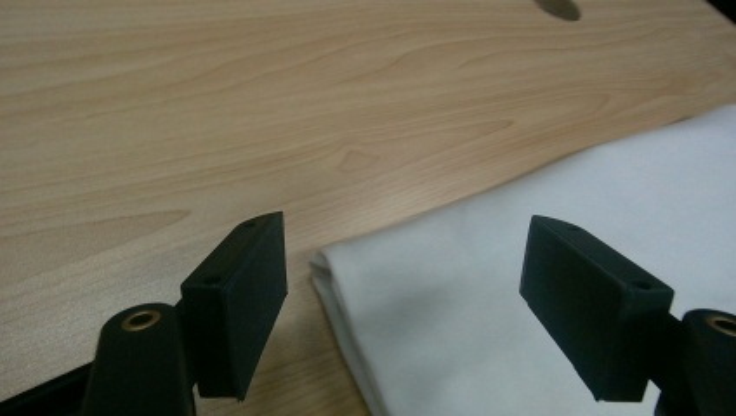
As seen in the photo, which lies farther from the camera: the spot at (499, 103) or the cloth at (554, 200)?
The spot at (499, 103)
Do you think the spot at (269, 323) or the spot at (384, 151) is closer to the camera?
The spot at (269, 323)
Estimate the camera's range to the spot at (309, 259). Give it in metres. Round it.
0.14 m
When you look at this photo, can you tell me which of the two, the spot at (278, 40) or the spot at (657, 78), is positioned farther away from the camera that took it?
The spot at (657, 78)
